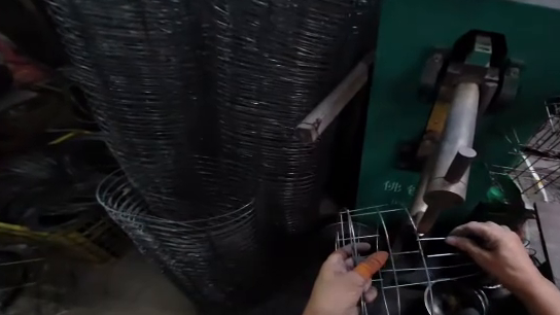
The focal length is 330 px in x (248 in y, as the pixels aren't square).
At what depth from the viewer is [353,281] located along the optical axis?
0.329 m

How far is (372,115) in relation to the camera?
70.0 cm

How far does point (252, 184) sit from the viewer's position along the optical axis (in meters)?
0.842

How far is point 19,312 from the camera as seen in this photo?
114.1 cm

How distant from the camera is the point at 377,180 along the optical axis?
846mm

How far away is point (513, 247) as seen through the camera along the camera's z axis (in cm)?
29.2

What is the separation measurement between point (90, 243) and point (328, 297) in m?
1.013

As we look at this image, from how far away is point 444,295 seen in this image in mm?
856

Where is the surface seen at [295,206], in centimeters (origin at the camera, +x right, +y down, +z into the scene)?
(4.3, 18.1, 93.4)

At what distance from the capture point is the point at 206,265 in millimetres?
887

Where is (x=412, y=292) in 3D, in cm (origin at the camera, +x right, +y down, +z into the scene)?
(36.5, 52.0, 85.0)

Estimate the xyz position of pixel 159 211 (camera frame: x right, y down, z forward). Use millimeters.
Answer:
(-262, 172, 898)

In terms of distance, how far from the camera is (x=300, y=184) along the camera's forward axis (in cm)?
87.7
